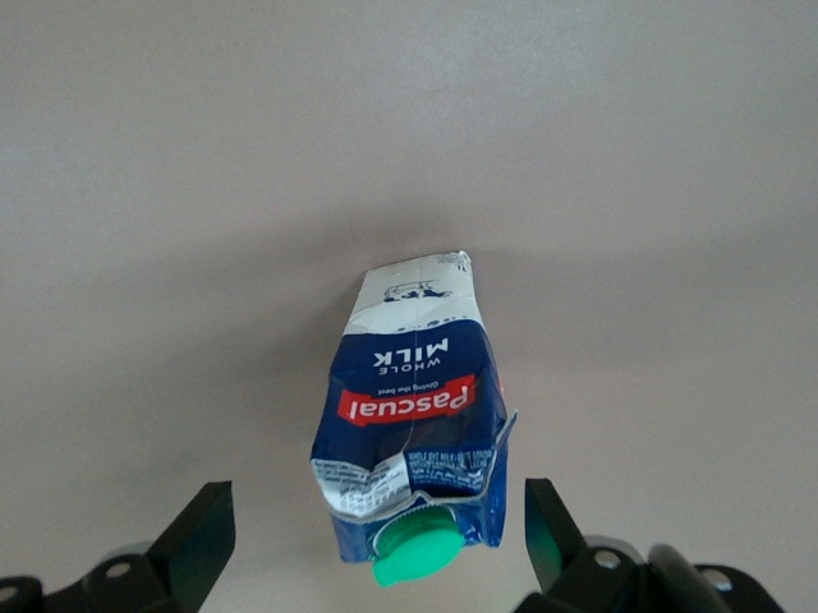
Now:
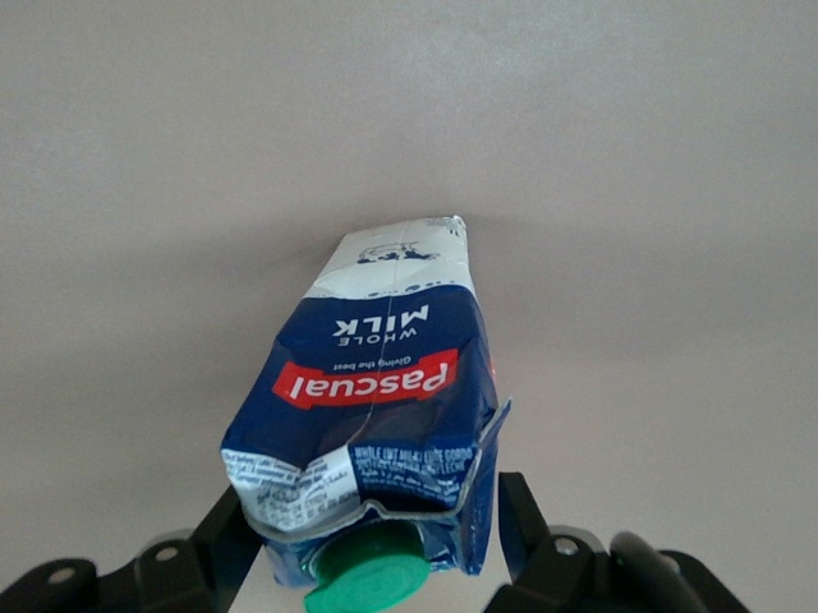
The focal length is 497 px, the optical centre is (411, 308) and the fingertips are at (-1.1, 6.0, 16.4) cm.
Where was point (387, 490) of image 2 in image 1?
[431, 482]
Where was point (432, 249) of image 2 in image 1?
[445, 287]
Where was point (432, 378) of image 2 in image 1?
[456, 398]
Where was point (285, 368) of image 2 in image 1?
[343, 395]
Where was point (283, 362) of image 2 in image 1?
[340, 390]
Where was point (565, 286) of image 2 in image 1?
[558, 305]
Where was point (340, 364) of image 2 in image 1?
[383, 389]
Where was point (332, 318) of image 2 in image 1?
[371, 351]
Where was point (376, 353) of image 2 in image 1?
[410, 379]
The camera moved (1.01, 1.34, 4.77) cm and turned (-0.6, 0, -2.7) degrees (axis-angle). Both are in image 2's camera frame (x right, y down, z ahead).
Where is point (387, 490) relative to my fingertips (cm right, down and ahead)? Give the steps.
In image 1: (431, 482)
Lens distortion: small
Without the rotation = (431, 482) rotated by (0.6, 0, 2.7) degrees = (423, 477)
Disparity in x = 423 - 387 = 36 px
Pixels from centre = 423 - 411 = 12 px
Depth = (focal length * move right - pixels from centre * move ahead) / disparity = (497 * 1.01 - 12 * 4.77) / 36 = (501.97 - 57.24) / 36 = 444.73 / 36 = 12.4 cm
Right of the camera = (x - centre x) * depth / focal length = (387 - 411) * 12.4 / 497 = -0.6 cm
Down from the camera = (y - centre y) * depth / focal length = (490 - 308) * 12.4 / 497 = 4.5 cm
From the fingertips = (right, down, depth) - fingertips = (-0.6, 4.5, 12.4) - (-1.1, 6.0, 16.4) = (0.5, -1.5, -4.0) cm
Between the fingers? no
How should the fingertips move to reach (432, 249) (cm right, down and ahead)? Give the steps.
In image 1: (445, 287)
Lens distortion: small
Without the rotation = (445, 287) rotated by (0.6, 0, 2.7) degrees = (446, 283)
Disparity in y = 283 - 249 = 34 px
Pixels from centre = 283 - 308 = -25 px
Depth = (focal length * move down - pixels from centre * move ahead) / disparity = (497 * 1.34 - (-25) * 4.77) / 34 = (665.98 - (-119.25)) / 34 = 785.23 / 34 = 23.1 cm
Right of the camera = (x - centre x) * depth / focal length = (432 - 411) * 23.1 / 497 = 1.0 cm
Down from the camera = (y - centre y) * depth / focal length = (249 - 308) * 23.1 / 497 = -2.7 cm
From the fingertips = (right, down, depth) - fingertips = (1.0, -2.7, 23.1) - (-1.1, 6.0, 16.4) = (2.1, -8.7, 6.7) cm
Between the fingers? no
